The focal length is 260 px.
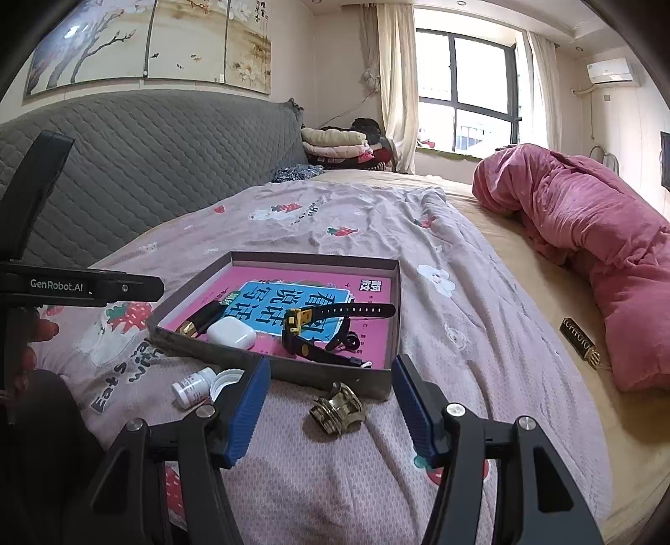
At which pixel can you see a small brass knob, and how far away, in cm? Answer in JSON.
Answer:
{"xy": [337, 409], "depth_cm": 18.5}

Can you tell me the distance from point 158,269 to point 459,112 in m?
3.793

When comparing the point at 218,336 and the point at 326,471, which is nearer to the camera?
the point at 326,471

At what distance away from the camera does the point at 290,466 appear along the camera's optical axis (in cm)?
16.5

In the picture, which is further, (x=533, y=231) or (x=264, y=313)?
(x=533, y=231)

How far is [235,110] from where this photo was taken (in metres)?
1.026

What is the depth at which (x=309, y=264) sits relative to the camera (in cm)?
42.2

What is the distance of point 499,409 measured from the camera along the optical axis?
0.192 meters

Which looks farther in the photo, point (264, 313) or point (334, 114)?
point (334, 114)

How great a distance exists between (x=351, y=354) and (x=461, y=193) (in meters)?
1.205

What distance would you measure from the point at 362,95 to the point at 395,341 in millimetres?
2969

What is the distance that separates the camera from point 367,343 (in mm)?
271

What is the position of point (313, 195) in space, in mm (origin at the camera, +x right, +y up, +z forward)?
(-69, 351, 878)

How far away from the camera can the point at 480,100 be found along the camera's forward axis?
7.533 feet

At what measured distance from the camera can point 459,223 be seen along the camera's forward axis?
635 mm

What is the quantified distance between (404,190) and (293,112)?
1.305 meters

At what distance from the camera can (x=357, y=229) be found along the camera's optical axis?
59.5 cm

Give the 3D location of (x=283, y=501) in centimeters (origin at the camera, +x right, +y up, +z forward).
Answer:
(-3.6, -15.2, 14.0)
